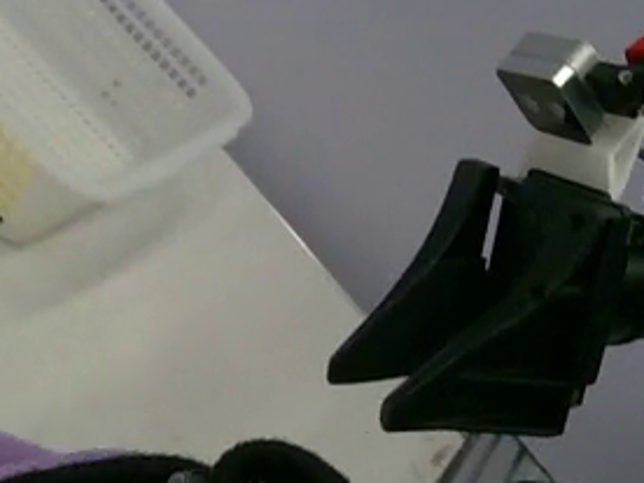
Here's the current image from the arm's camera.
the spot at 148,409 to the spot at 108,166 straight line (inches) ... 9.1
the spot at 617,236 depth estimate (inches) ... 14.7
sensor-to-spot at 192,71 distance (inches) ... 30.2
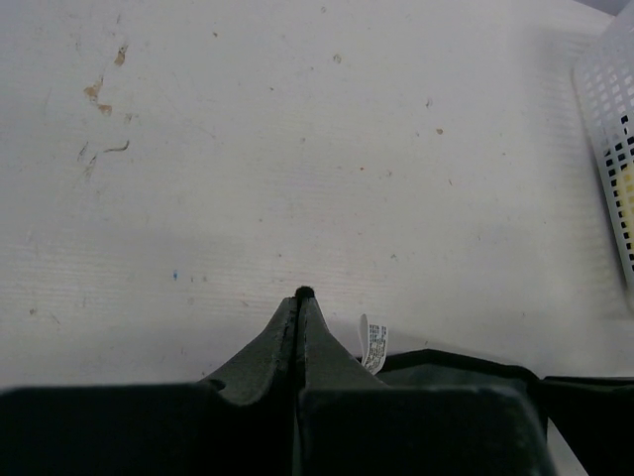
the spot at 373,183 to the spot at 451,172 straight line (inches) ... 3.1
the spot at 563,206 depth estimate (inches) ... 14.7
sensor-to-spot at 428,167 distance (inches) ... 12.9
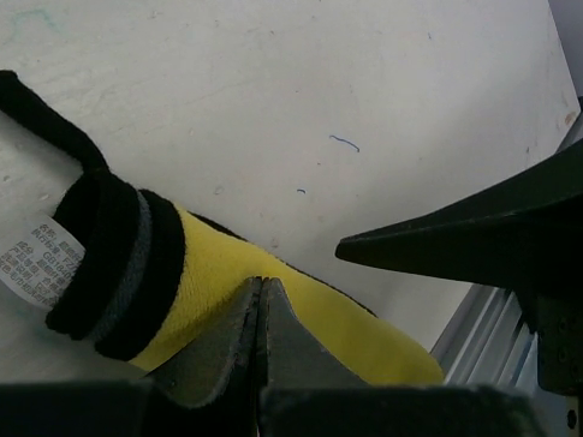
the spot at 500,273 to the spot at 243,24 straight line (inches) ... 5.9
the spot at 146,100 depth estimate (inches) ... 6.7
sensor-to-spot at 194,64 distance (inches) ... 7.4
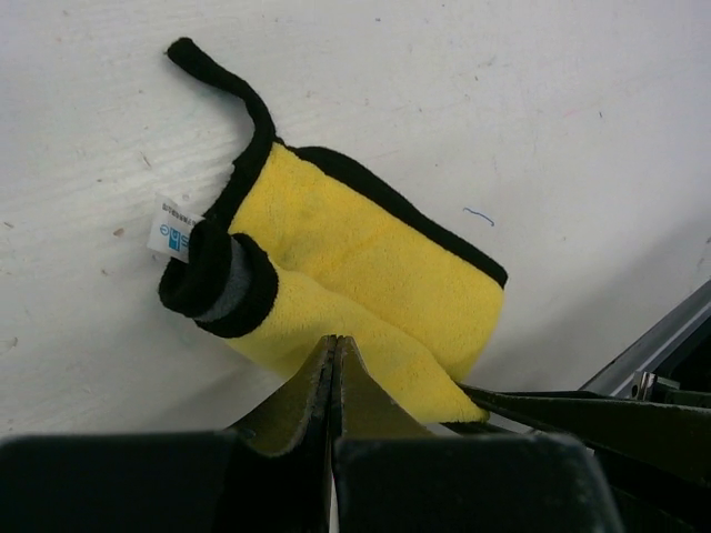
the spot at 273,189 to the spot at 618,195 straight line (inches) ... 9.9
the spot at 442,167 depth estimate (inches) ... 9.2
sensor-to-spot at 94,152 distance (inches) ... 6.2
